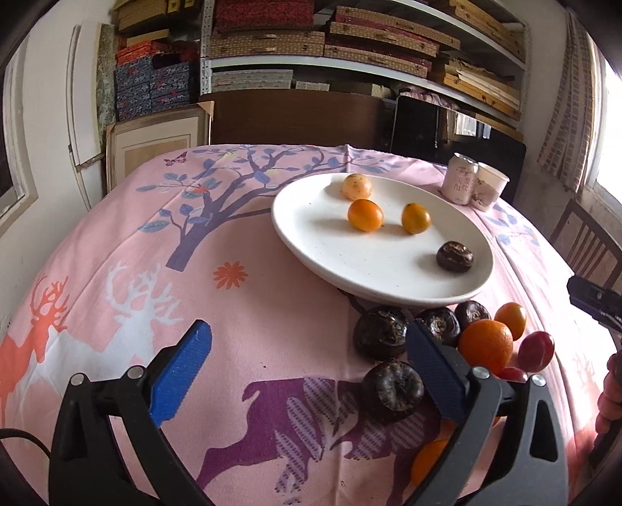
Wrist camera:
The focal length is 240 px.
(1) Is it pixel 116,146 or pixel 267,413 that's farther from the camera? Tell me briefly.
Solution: Farther: pixel 116,146
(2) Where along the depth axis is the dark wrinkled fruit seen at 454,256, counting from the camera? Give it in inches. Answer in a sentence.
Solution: It's roughly 8.4 inches from the lens.
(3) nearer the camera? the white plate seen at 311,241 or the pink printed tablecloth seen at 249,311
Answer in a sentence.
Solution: The pink printed tablecloth is closer to the camera.
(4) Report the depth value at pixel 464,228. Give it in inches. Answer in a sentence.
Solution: That's 10.5 inches.
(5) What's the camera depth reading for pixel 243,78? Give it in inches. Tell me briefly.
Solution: Close to 34.8 inches.
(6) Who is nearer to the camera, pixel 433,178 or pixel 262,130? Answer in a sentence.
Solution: I'd say pixel 433,178.
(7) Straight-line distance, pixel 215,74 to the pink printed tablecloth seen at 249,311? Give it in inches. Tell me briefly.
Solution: Roughly 47.6 inches in a straight line.
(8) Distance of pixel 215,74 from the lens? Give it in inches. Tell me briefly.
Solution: 33.4 inches or so.
